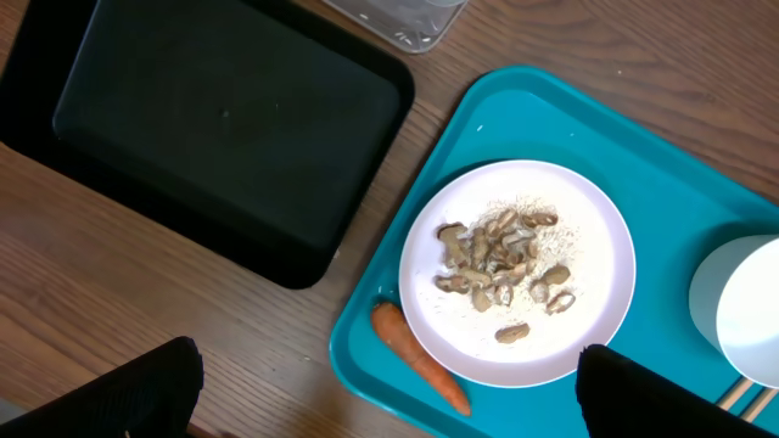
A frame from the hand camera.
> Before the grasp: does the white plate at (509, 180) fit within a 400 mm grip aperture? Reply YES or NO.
YES
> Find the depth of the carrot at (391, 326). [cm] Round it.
31 cm
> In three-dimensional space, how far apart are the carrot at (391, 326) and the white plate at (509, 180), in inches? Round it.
6 in
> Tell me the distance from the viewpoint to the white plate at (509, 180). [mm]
311 mm
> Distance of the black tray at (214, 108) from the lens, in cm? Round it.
32 cm
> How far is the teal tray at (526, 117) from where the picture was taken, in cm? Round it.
31 cm
